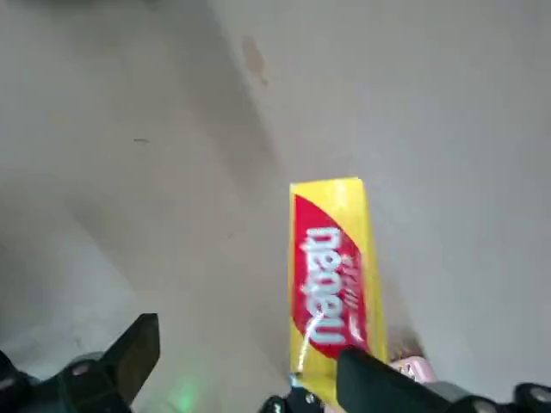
**Question:** For this image, determine the depth of pixel (x=241, y=348). Reply in plain English.
**Answer:** The camera is 67.5 cm from pixel (x=241, y=348).

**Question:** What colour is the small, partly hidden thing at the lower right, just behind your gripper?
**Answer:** Light pink.

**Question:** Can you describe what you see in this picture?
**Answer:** A yellow and red package with white lettering is by my black gripper, with a small pink object partly hidden nearby, against a plain pale grey background.

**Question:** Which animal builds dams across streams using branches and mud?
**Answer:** Beavers build dams across streams with branches and mud.

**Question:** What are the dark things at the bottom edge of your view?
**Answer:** They are the black fingers of my gripper.

**Question:** Between pixel (x=416, y=320) and the pack near (x=331, y=275), what's the distance? Reply in plain English.
**Answer:** The distance is about 58.1 cm.

